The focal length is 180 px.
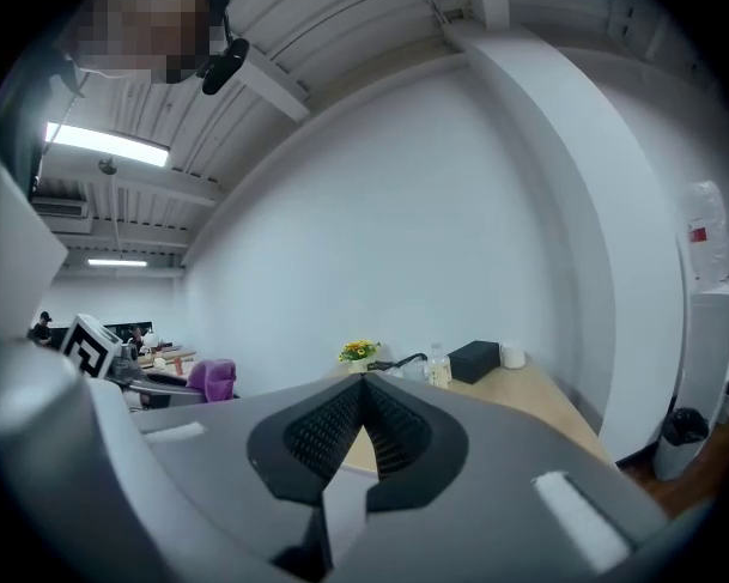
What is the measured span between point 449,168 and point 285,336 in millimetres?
1586

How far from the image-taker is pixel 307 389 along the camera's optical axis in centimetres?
8.6

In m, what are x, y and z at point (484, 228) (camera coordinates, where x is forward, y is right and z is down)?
(0.723, 0.559, -0.295)

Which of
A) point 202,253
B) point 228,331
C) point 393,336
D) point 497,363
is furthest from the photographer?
point 202,253

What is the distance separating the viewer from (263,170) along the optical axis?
1.44 m

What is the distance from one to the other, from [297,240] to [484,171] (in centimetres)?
124.7

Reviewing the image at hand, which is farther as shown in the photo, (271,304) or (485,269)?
(271,304)

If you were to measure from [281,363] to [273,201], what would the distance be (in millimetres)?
1402

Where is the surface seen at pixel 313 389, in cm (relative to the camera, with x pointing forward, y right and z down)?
(8.7, -2.7, 5.2)

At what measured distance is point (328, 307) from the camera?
3.780ft

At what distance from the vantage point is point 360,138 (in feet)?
3.22

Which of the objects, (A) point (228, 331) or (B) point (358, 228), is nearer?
(B) point (358, 228)

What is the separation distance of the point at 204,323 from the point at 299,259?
2.48 meters

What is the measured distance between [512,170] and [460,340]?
2.904 feet

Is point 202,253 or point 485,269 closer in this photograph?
point 485,269

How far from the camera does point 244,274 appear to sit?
164.2cm

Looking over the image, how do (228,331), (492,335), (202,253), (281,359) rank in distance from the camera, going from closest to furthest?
(492,335)
(281,359)
(228,331)
(202,253)

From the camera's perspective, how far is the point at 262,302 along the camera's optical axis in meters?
1.51

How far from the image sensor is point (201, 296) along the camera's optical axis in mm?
2335

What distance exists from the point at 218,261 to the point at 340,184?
1.97 metres

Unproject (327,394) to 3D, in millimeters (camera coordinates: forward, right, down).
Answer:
(84, -19, 52)

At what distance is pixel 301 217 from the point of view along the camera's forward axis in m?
1.24

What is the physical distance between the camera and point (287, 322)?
1.35 metres
